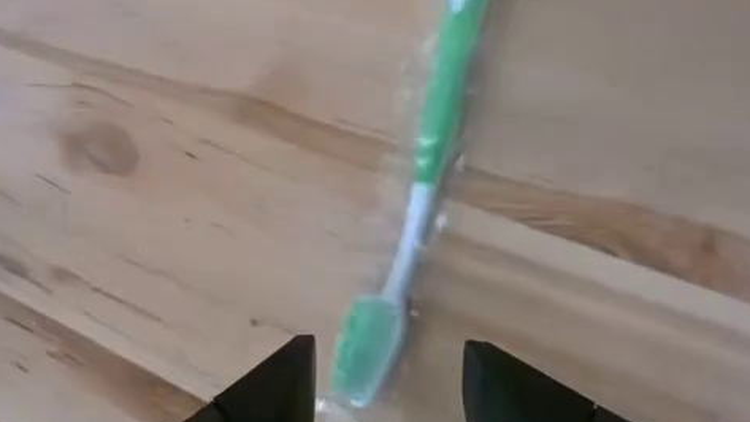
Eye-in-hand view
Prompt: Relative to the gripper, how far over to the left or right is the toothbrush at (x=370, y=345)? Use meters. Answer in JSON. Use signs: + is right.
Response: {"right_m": -0.006}

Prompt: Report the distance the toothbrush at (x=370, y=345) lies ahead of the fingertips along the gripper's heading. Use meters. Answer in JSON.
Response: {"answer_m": 0.039}

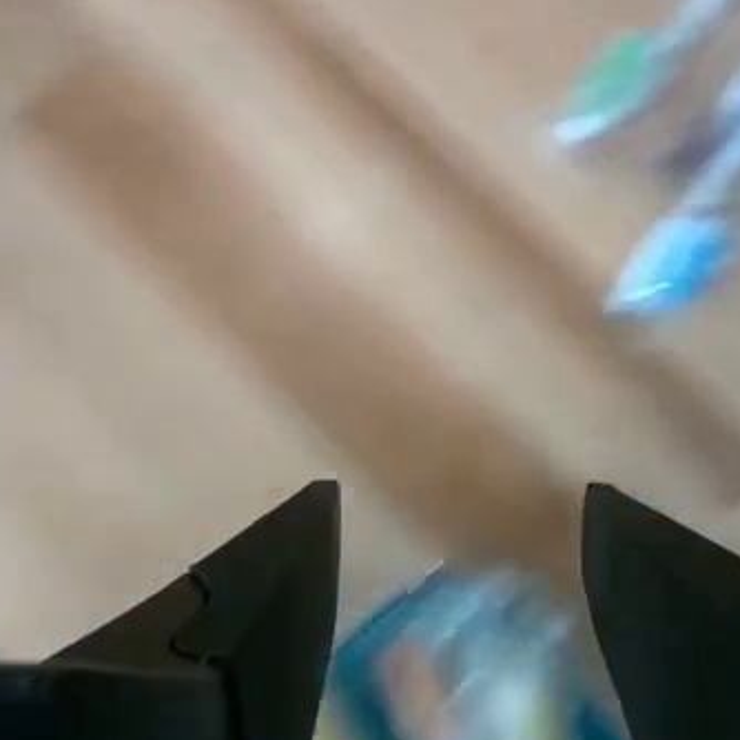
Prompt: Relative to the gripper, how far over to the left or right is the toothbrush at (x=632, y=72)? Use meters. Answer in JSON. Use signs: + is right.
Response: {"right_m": 0.053}

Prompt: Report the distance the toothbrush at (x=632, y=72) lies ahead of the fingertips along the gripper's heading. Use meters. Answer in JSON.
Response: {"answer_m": 0.130}

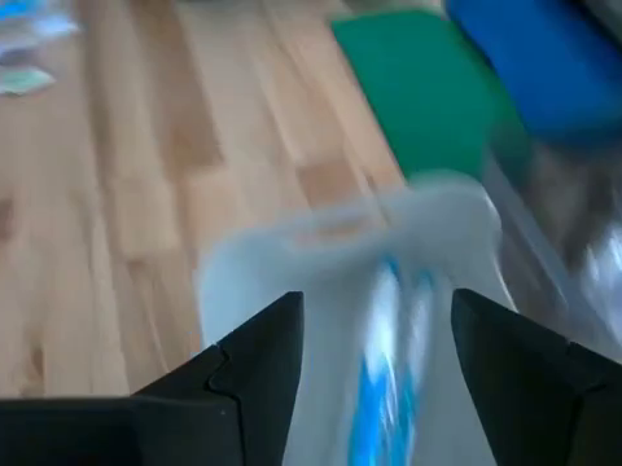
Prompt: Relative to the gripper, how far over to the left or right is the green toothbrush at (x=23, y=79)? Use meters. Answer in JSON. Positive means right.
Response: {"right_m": -0.261}

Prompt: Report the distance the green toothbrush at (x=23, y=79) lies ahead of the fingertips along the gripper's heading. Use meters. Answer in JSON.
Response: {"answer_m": 0.247}

